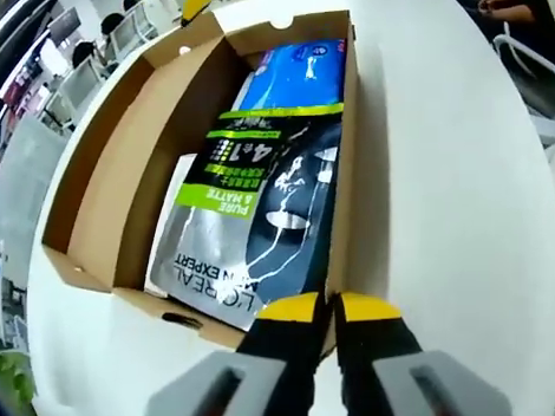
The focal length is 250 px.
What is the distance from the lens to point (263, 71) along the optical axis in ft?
0.741

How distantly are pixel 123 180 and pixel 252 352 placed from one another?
0.185 m

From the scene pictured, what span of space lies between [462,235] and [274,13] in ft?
1.808

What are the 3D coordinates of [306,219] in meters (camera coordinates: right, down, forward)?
(0.016, 0.006, 0.139)

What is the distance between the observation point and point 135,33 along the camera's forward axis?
6.115 ft

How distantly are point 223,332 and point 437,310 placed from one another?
0.495ft

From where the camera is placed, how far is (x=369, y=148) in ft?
0.727

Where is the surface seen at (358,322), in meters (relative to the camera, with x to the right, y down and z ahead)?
(0.029, 0.044, 0.084)

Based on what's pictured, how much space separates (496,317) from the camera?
0.124m

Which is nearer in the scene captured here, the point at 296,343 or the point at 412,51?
the point at 296,343

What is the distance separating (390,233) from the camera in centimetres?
18.6

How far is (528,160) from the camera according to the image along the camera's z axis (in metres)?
0.150

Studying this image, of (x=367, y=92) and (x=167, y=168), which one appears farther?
(x=367, y=92)

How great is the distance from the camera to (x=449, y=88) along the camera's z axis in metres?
0.214

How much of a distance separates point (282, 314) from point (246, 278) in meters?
0.046

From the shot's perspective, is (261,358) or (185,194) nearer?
(261,358)

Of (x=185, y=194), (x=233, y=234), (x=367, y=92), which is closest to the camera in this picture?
(x=233, y=234)

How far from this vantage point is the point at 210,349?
0.660 ft

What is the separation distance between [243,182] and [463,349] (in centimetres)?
20.7

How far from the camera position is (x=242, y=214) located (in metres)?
0.155

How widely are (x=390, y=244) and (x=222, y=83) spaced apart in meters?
0.238

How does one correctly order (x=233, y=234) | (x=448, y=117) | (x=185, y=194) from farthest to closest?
(x=448, y=117) > (x=185, y=194) > (x=233, y=234)

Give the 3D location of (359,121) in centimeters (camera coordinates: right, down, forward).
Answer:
(8.4, -9.0, 23.8)
